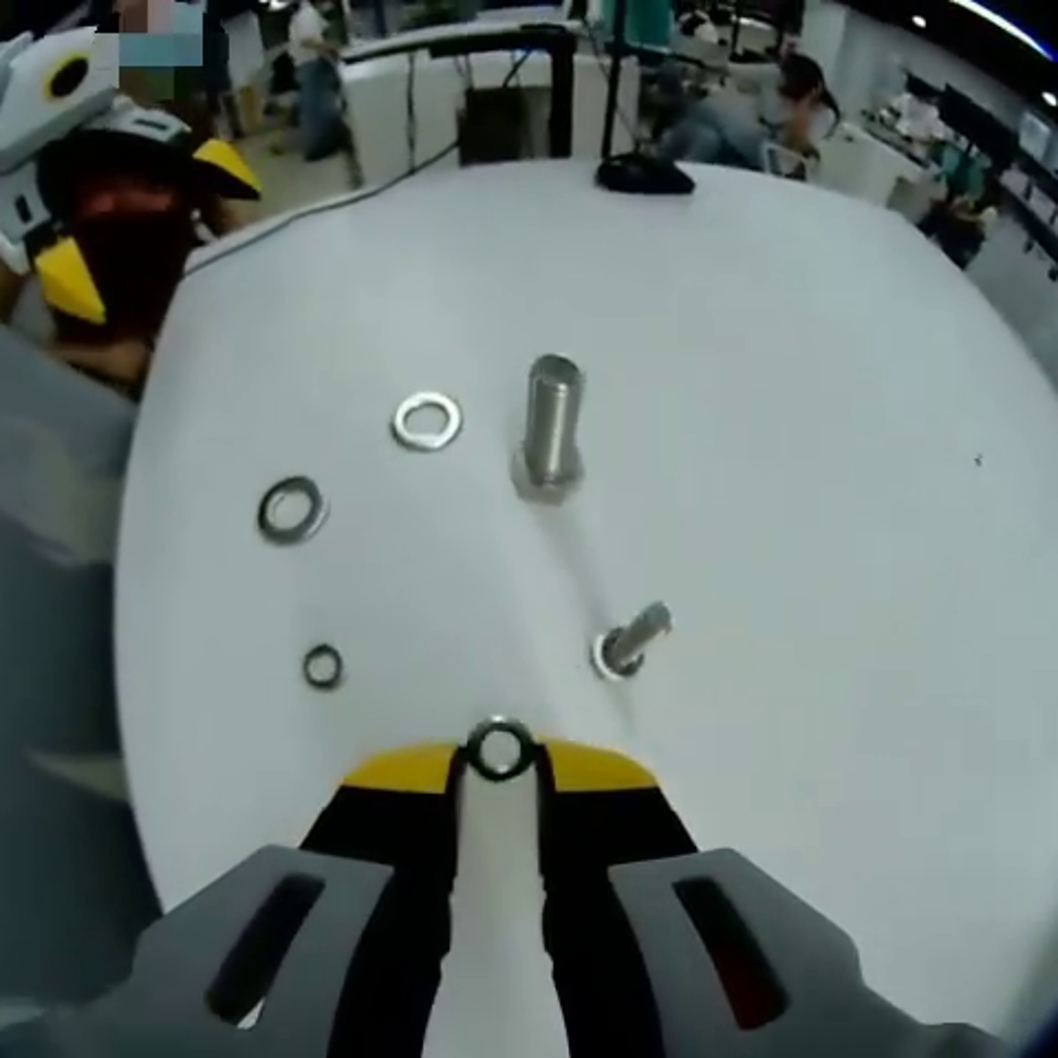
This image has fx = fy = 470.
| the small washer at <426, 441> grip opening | 3 centimeters. |
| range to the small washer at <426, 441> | 22 centimeters. |
